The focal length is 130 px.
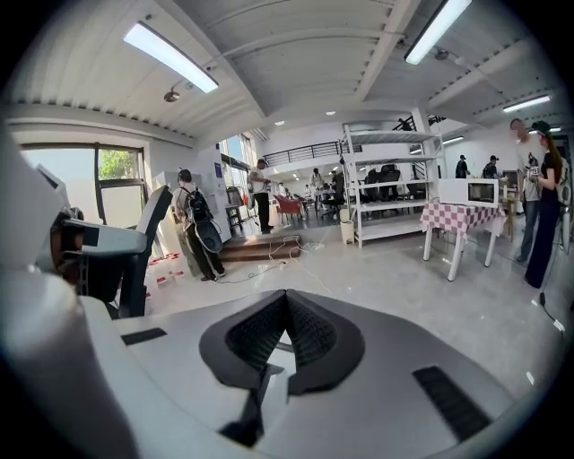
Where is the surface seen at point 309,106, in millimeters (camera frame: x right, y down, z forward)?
(419, -2364, 2109)

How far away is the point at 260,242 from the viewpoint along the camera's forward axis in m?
2.71

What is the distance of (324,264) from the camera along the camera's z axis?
6.195ft

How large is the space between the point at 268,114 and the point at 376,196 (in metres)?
3.00

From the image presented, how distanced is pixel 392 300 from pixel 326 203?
2817 millimetres

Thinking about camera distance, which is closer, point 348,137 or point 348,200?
point 348,137

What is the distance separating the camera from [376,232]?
213.1 cm

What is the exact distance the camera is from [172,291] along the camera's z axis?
162.4 cm

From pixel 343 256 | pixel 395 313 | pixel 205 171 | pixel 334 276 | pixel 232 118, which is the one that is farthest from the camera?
pixel 205 171

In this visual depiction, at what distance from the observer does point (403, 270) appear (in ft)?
4.35

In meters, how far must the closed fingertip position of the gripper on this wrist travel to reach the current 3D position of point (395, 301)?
1.48

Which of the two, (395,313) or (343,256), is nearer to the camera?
(395,313)

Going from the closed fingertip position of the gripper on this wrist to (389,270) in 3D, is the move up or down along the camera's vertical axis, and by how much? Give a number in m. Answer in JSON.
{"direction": "down", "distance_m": 0.473}

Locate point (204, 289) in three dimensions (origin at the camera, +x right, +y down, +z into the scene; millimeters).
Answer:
(-1213, 888, 1677)

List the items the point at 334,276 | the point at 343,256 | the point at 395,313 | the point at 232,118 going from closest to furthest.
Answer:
the point at 395,313 → the point at 334,276 → the point at 343,256 → the point at 232,118

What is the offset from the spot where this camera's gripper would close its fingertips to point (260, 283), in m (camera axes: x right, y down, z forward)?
(-0.356, 0.684, 1.578)

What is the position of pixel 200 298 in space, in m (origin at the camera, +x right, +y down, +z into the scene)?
(-1.146, 0.934, 1.473)

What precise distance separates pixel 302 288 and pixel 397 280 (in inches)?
42.82

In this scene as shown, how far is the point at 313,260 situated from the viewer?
2.04 metres

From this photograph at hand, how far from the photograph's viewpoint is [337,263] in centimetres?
184.4

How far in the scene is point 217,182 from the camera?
11.729ft

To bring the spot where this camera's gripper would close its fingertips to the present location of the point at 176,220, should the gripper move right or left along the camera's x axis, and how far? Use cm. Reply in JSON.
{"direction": "left", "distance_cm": 180.9}

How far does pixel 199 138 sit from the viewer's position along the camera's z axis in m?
2.59

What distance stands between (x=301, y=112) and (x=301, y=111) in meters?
0.02

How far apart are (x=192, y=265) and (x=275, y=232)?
180.5 cm

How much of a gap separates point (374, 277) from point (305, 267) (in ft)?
3.00

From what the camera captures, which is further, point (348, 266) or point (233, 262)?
point (233, 262)
